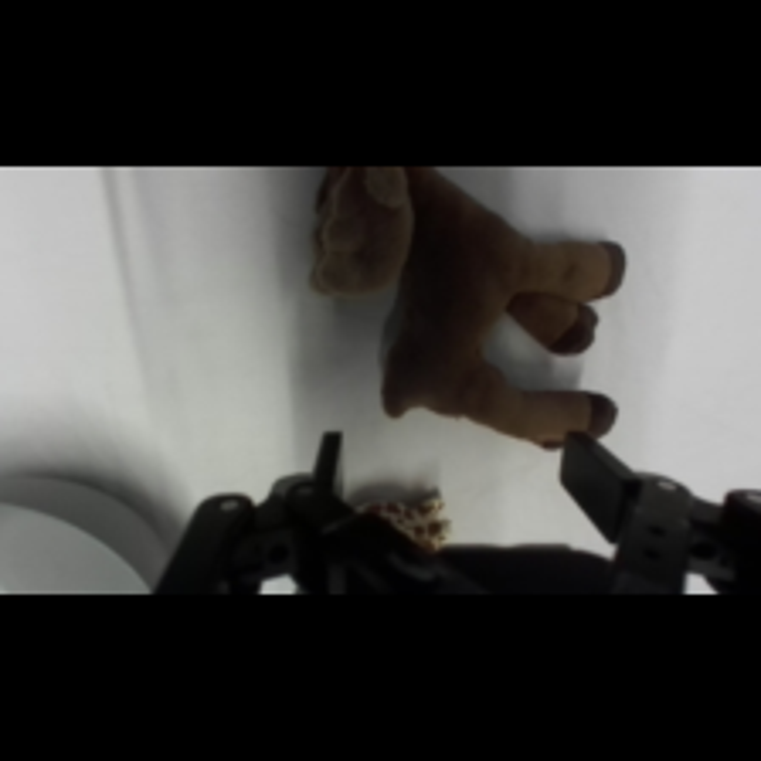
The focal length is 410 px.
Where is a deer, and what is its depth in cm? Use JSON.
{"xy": [467, 314], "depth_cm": 19.7}
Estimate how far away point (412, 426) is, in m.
0.26
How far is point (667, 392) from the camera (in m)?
0.26
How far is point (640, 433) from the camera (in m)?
0.27
